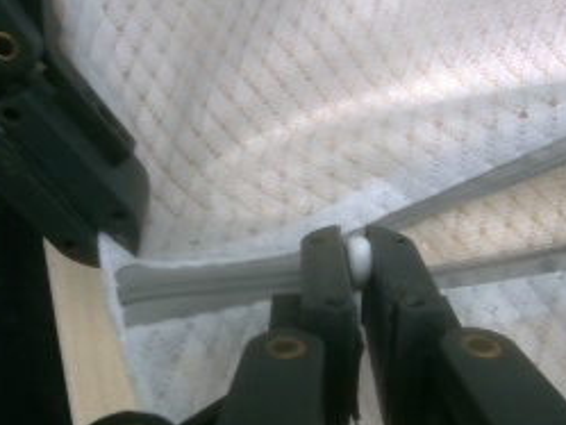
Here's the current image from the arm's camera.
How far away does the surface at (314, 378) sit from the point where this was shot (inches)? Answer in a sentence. The surface at (314, 378) has a depth from the camera of 2.4 in.
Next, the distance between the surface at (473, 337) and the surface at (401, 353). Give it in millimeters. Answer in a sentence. Between the surface at (473, 337) and the surface at (401, 353), the distance is 10 mm.
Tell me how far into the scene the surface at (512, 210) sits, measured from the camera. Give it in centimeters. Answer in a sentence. The surface at (512, 210) sits 11.7 cm from the camera.
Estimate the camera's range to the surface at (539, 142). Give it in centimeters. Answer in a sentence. From the viewpoint of this photo, the surface at (539, 142) is 11.9 cm away.
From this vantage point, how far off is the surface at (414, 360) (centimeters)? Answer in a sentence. From the viewpoint of this photo, the surface at (414, 360) is 7.0 cm away.
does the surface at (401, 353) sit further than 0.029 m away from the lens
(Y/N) Y
